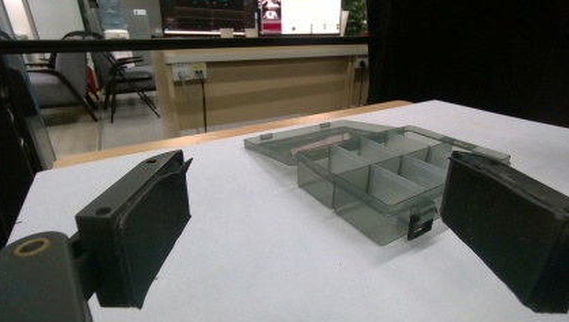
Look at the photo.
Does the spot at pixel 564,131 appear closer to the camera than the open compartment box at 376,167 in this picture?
No.
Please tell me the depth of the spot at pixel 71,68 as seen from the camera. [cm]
261 cm.
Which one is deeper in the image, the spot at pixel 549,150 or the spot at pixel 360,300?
The spot at pixel 549,150.
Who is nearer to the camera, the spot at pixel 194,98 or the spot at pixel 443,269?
The spot at pixel 443,269.
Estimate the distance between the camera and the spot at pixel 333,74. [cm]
176 cm.
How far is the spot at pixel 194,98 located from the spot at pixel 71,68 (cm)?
186 cm.
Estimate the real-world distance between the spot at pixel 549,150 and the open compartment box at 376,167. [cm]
34 cm.
